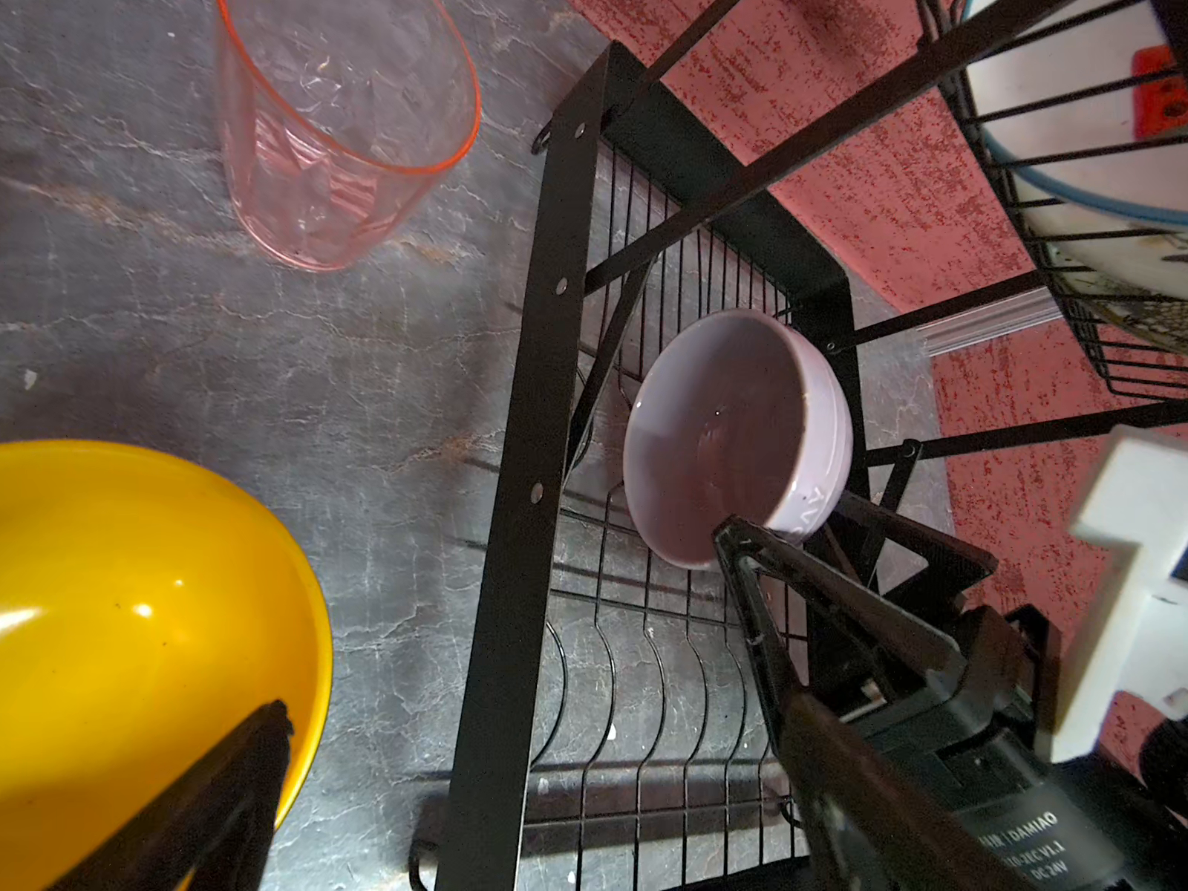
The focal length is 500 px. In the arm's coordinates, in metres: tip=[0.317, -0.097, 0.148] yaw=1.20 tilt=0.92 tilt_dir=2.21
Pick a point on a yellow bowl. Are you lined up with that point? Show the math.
Yellow bowl: at (44, 641)
Spot straight below the gripper: (332, 661)
Gap right in the picture ≈ -0.086 m
Gap up in the picture ≈ 0.013 m
Picture right, in the arm's axes = (cos(yaw), sin(yaw)) = (cos(1.20), sin(1.20)) = (0.362, 0.932)
Picture up, in the arm's axes = (-sin(yaw), cos(yaw)) = (-0.932, 0.362)
Move = gap right · picture right + gap up · picture up = -0.086 · (0.362, 0.932) + 0.013 · (-0.932, 0.362) = (-0.043, -0.075) m
Target = tip + move = (0.317, -0.097) + (-0.043, -0.075) = (0.274, -0.172) m
Length of the move = √((-0.043)² + (-0.075)²) = 0.086 m
Lined up (within 0.02 m)? 0.086 ≥ 0.02, so no
